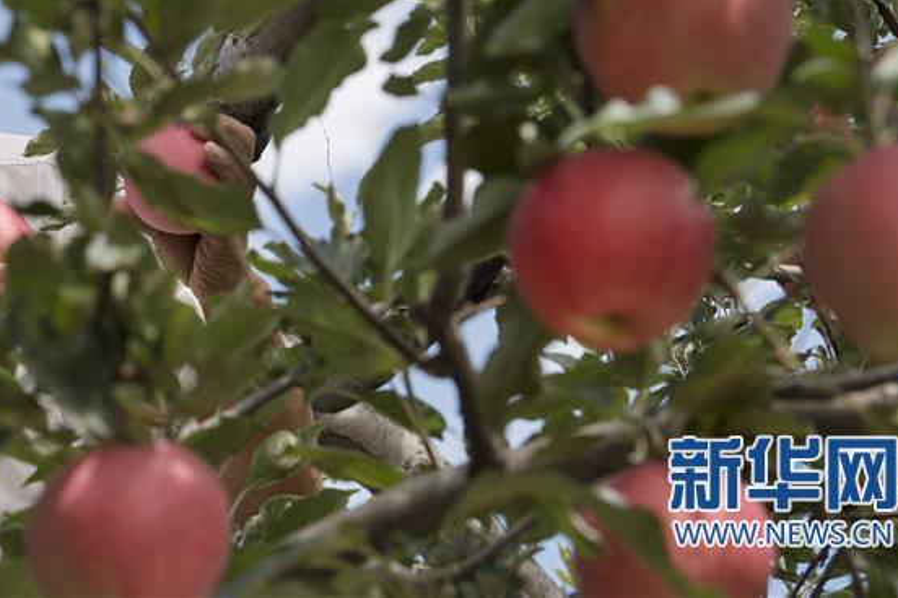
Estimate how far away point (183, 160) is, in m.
2.204
